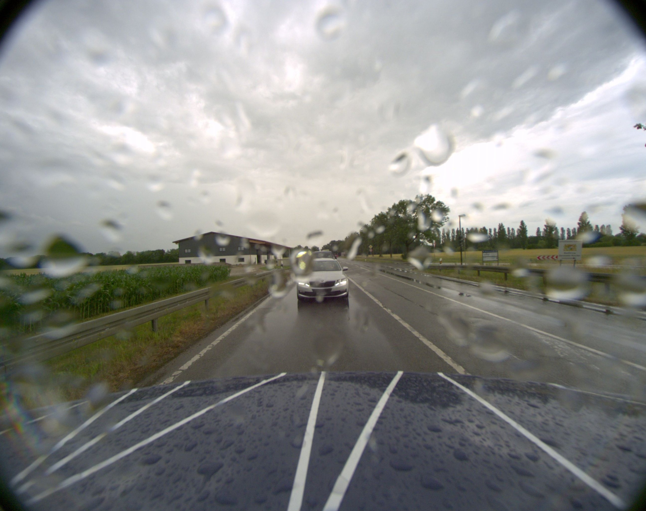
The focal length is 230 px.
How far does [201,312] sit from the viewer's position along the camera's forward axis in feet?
21.6

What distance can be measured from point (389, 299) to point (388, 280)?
18.9ft

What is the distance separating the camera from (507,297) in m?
10.7

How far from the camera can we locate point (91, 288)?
10814mm

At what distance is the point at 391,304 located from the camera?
731 centimetres

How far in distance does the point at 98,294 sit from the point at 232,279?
1254 centimetres

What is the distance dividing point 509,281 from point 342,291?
971cm

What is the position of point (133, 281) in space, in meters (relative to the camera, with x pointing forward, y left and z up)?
(13.09, 11.03, -1.37)

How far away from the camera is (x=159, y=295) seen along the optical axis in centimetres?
1420

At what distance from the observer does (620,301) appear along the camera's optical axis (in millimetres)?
7092

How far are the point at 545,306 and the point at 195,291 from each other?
63.3 feet

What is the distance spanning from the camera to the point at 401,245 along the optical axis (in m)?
58.5

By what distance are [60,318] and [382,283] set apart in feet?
46.0

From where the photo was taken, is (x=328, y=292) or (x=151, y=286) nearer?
(x=328, y=292)

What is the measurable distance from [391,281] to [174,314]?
1082 cm

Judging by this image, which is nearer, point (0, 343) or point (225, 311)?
point (225, 311)

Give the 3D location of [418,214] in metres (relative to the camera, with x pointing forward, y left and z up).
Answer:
(50.37, -21.00, 9.68)

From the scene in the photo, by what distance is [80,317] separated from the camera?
9.76m

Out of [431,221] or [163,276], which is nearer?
[163,276]

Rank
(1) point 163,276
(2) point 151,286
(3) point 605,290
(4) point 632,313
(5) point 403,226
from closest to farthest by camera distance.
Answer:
(4) point 632,313, (3) point 605,290, (2) point 151,286, (1) point 163,276, (5) point 403,226

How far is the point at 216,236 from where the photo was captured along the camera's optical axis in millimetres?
70145

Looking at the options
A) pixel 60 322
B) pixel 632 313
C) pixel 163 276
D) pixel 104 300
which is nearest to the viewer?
pixel 632 313

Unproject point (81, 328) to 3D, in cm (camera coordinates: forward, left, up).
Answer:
(832, 888, -256)
